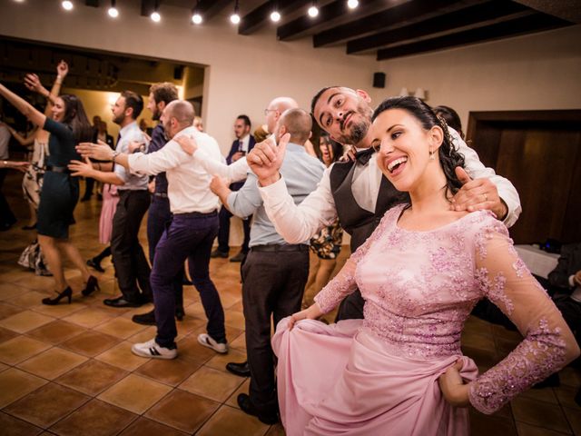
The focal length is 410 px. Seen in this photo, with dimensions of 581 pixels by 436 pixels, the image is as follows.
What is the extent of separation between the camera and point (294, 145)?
2.14 m

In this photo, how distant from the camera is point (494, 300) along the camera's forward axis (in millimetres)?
1004

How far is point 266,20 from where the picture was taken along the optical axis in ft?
16.2

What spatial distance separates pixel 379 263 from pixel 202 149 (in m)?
1.85

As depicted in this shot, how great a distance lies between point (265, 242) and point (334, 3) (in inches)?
141

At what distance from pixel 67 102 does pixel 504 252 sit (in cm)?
342

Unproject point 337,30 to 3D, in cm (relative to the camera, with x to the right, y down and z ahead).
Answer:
(62, -248, 539)

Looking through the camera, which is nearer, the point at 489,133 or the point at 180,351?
the point at 180,351

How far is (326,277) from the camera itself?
3855 millimetres

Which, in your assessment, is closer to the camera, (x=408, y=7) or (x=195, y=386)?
(x=195, y=386)

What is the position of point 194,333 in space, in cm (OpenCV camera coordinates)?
(-74, 90, 316)

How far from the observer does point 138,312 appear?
3426 mm

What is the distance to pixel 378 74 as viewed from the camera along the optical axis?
6.30m

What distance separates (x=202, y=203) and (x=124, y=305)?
4.66ft

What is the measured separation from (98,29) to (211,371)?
4.34m

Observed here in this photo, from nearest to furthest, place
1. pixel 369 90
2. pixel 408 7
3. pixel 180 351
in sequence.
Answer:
pixel 180 351
pixel 408 7
pixel 369 90

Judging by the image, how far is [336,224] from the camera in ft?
12.7

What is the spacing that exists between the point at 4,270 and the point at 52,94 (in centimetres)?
180

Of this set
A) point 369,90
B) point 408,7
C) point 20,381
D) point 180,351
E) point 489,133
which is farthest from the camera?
point 369,90

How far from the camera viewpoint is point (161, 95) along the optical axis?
3152 mm

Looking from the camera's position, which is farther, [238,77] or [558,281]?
[238,77]

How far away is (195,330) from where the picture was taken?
127 inches

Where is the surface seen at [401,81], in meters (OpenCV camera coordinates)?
(1.67, -2.05, 6.12)
